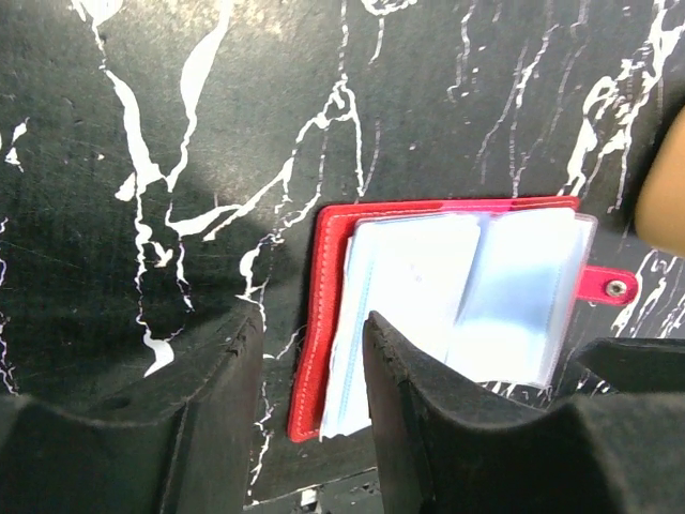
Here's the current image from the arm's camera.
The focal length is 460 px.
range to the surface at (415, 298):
7.4 inches
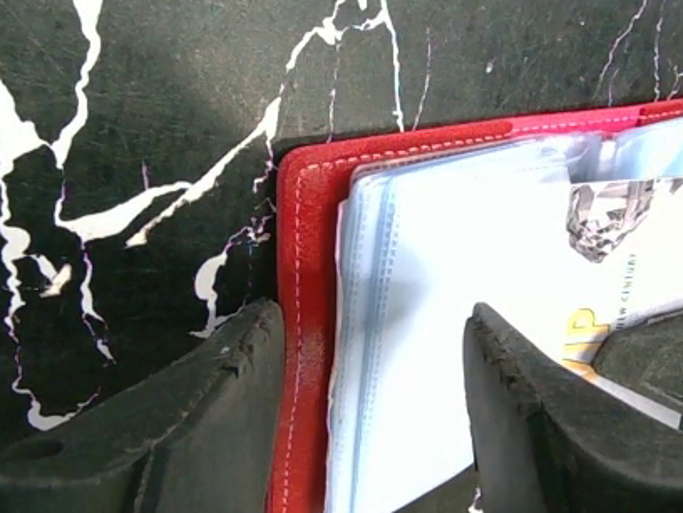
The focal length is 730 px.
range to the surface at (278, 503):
6.9 inches
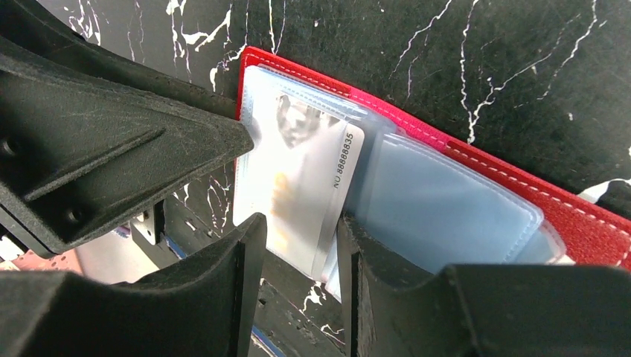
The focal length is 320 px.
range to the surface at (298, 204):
6.0 inches
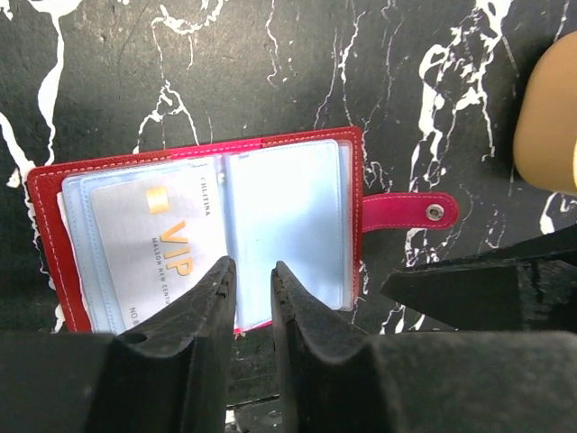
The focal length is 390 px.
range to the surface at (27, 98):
5.6 inches
